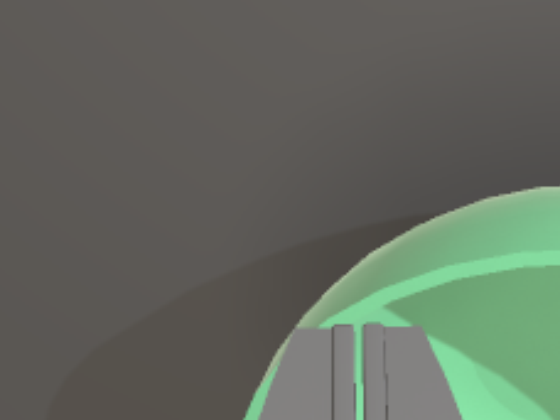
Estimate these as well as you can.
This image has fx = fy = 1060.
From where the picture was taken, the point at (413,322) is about 25cm away.
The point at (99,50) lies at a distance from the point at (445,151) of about 8cm.
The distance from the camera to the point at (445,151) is 23cm.
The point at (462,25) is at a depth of 22cm.
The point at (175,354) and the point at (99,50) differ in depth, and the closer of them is the point at (99,50).
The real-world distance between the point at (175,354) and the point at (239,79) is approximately 9cm.
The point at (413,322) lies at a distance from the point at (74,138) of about 9cm.
